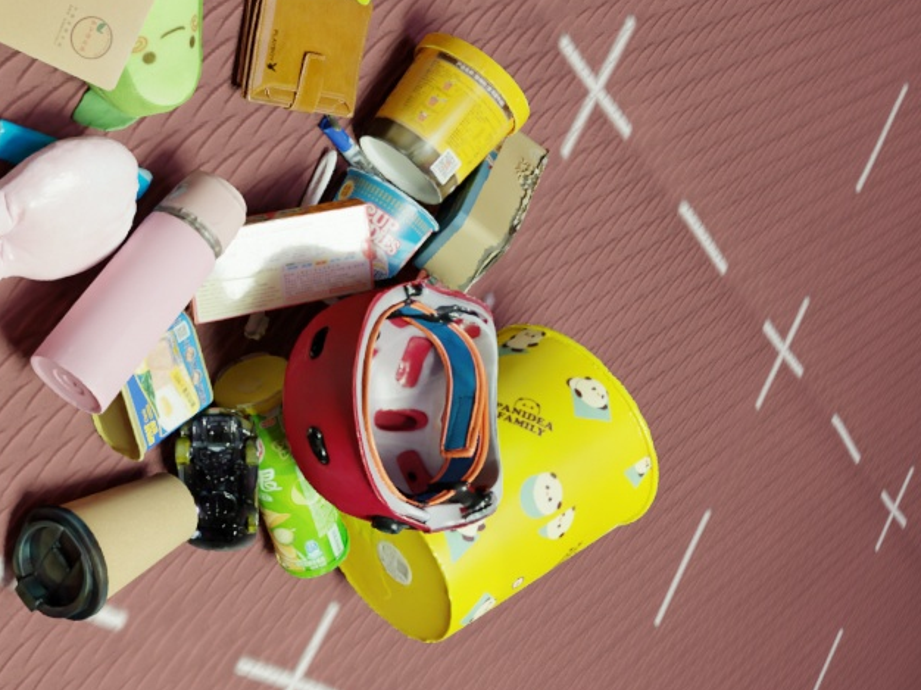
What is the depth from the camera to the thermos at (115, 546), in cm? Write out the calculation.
Edge pixels: (11, 573), (198, 521)
Actual size across the view ≈ 15.3 cm
Apparent size = √((198 − 11)² + (573 − 521)²) = 194 px
Focal length ≈ 1350 px
Distance = focal length × actual size / apparent size = 1350 × 15.3 / 194 = 106.5 cm
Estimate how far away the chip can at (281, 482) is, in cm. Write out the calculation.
Edge pixels: (243, 359), (320, 576)
Actual size across the view ≈ 20.5 cm
Apparent size = √((320 − 243)² + (576 − 359)²) = 230 px
Distance = focal length × actual size / apparent size = 1350 × 20.5 / 230 = 120.3 cm
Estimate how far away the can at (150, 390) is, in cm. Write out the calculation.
Edge pixels: (195, 331), (103, 441)
Actual size across the view ≈ 11.3 cm
Apparent size = √((195 − 103)² + (441 − 331)²) = 143 px
Distance = focal length × actual size / apparent size = 1350 × 11.3 / 143 = 106.7 cm
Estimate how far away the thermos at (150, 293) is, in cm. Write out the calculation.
Edge pixels: (230, 182), (58, 396)
Actual size across the view ≈ 20.5 cm
Apparent size = √((230 − 58)² + (396 − 182)²) = 275 px
Distance = focal length × actual size / apparent size = 1350 × 20.5 / 275 = 100.6 cm
